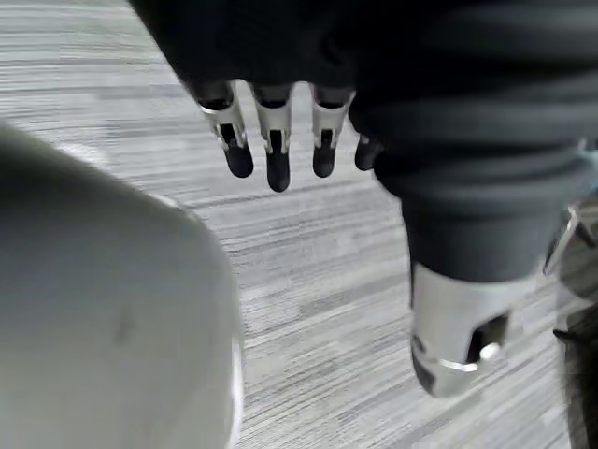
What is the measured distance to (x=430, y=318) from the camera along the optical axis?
6.5cm

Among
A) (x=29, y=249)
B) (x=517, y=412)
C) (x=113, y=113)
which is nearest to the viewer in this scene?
(x=29, y=249)

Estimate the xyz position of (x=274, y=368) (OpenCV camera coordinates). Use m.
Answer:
(-0.070, 0.274, 0.565)

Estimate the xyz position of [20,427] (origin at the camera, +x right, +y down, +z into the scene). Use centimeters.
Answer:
(-9.2, 6.2, 8.6)

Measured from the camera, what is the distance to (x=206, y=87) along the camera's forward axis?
0.321 ft

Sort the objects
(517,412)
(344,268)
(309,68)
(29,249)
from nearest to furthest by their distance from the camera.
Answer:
(309,68) < (29,249) < (344,268) < (517,412)

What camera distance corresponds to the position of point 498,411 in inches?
32.12

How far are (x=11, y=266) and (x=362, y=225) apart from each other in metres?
0.638

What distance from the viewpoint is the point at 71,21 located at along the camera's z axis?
0.499m

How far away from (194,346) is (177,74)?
143mm

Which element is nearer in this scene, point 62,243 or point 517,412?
point 62,243

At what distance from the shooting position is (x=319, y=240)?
25.15 inches

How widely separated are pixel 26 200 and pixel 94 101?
20.65 inches

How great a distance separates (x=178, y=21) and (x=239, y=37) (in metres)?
0.014

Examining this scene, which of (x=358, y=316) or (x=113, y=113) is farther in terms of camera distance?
(x=358, y=316)

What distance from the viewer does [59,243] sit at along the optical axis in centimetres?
11.1

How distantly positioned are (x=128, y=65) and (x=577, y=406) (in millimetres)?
1641

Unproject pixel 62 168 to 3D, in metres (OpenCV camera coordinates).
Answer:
(-0.109, -0.027, 0.124)

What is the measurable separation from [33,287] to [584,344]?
1408 millimetres

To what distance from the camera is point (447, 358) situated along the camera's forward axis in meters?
0.068

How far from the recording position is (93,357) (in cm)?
10.9

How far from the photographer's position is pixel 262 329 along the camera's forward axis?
1.849 feet

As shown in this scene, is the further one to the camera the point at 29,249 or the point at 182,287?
the point at 182,287
